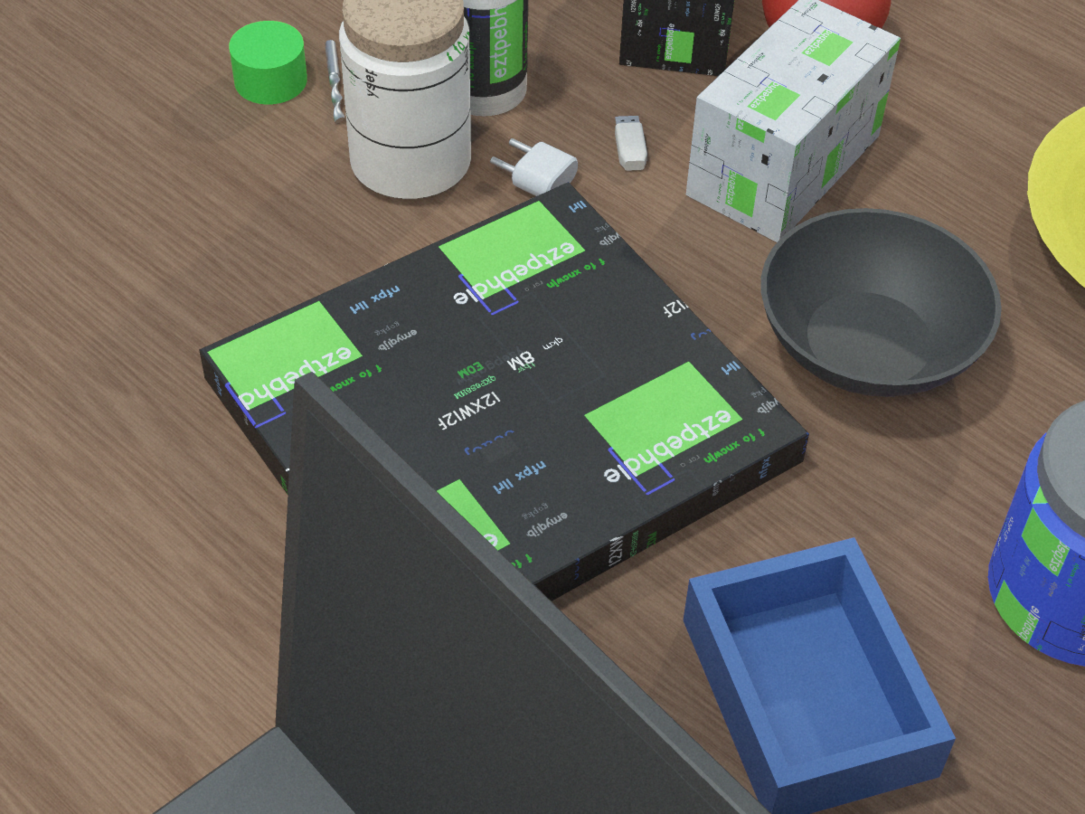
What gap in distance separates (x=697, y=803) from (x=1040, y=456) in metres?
0.312

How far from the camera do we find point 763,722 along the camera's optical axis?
2.575ft

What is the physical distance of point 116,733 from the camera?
2.673ft

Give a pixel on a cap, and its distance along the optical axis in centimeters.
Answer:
[268, 62], 106.5 centimeters

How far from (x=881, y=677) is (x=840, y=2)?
1.424 ft

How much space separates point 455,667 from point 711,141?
44.2 cm

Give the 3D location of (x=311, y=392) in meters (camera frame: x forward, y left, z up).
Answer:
(0.650, 0.084, 0.005)

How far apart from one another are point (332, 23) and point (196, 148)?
0.450 ft

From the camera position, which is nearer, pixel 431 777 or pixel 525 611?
pixel 525 611

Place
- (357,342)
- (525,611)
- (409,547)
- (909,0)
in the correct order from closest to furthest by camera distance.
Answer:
(525,611)
(409,547)
(357,342)
(909,0)

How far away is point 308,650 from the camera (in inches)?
29.29

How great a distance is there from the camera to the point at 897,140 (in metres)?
1.075

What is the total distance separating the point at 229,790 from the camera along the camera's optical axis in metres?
0.785

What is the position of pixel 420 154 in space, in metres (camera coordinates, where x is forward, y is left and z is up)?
(1.002, 0.068, 0.141)

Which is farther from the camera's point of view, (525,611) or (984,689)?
(984,689)

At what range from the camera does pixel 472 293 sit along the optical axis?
0.956m

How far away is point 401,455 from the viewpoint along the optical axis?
0.887m

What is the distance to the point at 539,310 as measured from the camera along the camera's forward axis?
949 mm
